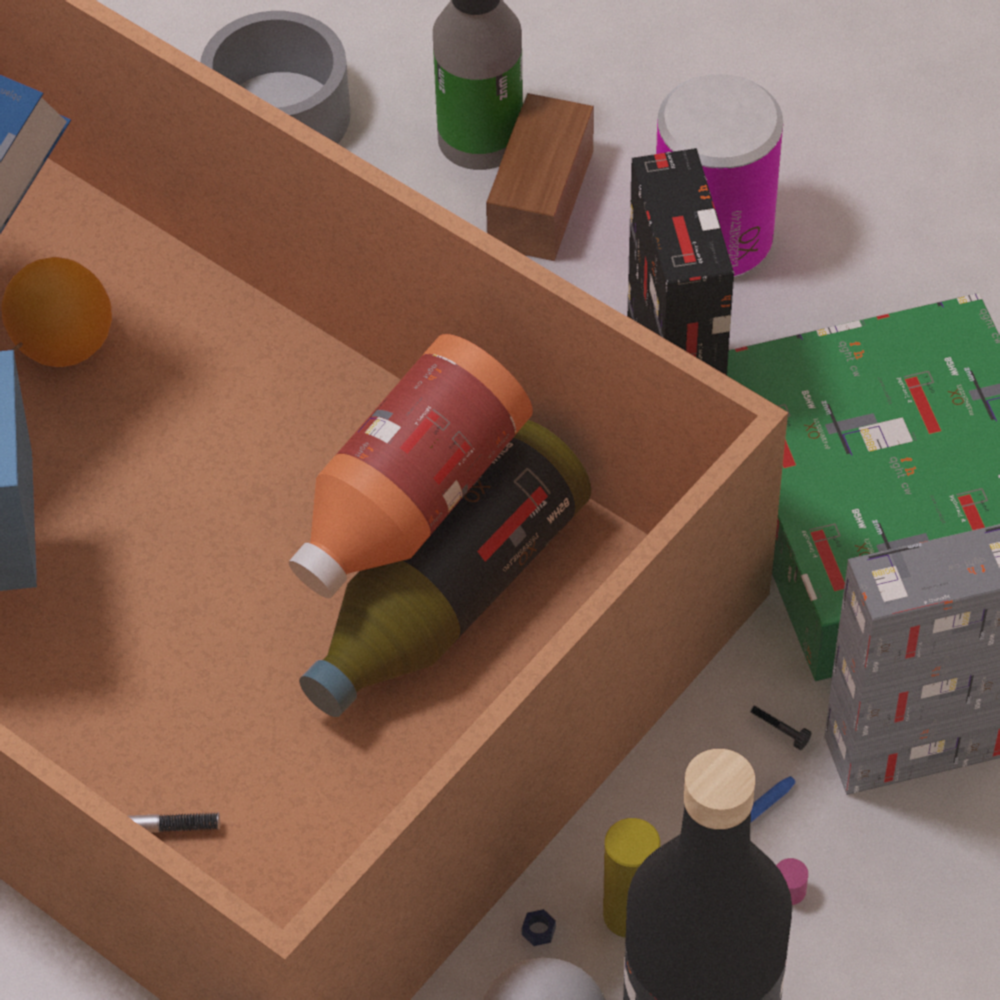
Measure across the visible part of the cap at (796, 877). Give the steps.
Actual size ≈ 2.2 cm
Endpoints: (788, 858), (804, 897)
Apparent size = √((804 − 788)² + (897 − 858)²) = 42 px
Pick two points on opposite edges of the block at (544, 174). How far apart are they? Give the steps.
Actual size ≈ 5.3 cm
Endpoints: (502, 160), (579, 187)
Apparent size = √((579 − 502)² + (187 − 160)²) = 82 px
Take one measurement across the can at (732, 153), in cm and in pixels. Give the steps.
Actual size ≈ 10.0 cm
Endpoints: (687, 81), (774, 218)
Apparent size = √((774 − 687)² + (218 − 81)²) = 162 px
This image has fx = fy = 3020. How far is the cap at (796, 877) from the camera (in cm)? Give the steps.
Depth = focal length × actual size ÷ apparent size = 3020 × 2.2 ÷ 42 = 158.2 cm
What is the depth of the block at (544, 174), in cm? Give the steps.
Depth = focal length × actual size ÷ apparent size = 3020 × 5.3 ÷ 82 = 195.2 cm
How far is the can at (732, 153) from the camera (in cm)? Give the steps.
Depth = focal length × actual size ÷ apparent size = 3020 × 10.0 ÷ 162 = 186.4 cm
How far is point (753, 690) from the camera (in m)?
1.674
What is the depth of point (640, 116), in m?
1.925
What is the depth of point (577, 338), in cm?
163.8
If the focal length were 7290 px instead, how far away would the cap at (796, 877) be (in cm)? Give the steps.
Depth = focal length × actual size ÷ apparent size = 7290 × 2.2 ÷ 42 = 381.9 cm
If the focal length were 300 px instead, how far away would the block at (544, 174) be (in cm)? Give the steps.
Depth = focal length × actual size ÷ apparent size = 300 × 5.3 ÷ 82 = 19.4 cm
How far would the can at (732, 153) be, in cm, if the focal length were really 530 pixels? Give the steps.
Depth = focal length × actual size ÷ apparent size = 530 × 10.0 ÷ 162 = 32.7 cm
